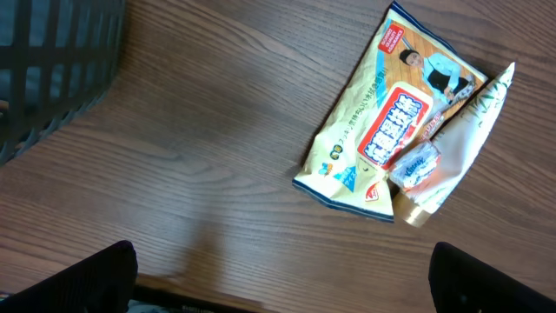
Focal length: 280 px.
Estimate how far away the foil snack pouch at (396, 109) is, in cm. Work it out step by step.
Actual size ≈ 23.2 cm
Endpoints: (335, 208), (440, 39)
Apparent size = √((440 - 335)² + (208 - 39)²) = 199 px
Distance = focal length × actual size / apparent size = 280 × 23.2 / 199 = 32.6 cm
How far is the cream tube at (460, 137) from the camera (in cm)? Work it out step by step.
Actual size ≈ 20.9 cm
Endpoints: (407, 221), (503, 71)
Apparent size = √((503 - 407)² + (221 - 71)²) = 178 px
Distance = focal length × actual size / apparent size = 280 × 20.9 / 178 = 32.9 cm
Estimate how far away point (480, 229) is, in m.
0.42
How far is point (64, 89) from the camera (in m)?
0.20
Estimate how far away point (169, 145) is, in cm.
33.1
